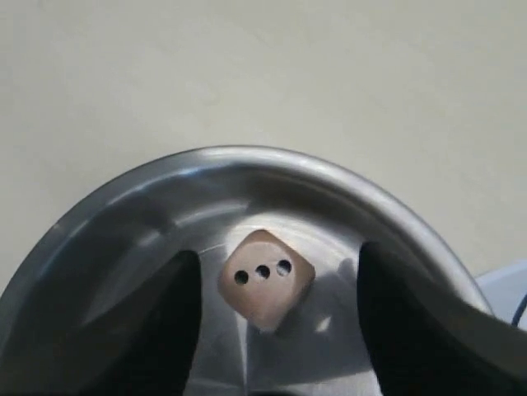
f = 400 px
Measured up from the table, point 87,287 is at 1.9 cm.
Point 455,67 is 0.0 cm above the table.
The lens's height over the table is 18.2 cm.
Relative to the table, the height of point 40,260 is 4.2 cm.
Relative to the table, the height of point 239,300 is 2.6 cm.
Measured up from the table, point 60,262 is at 3.7 cm.
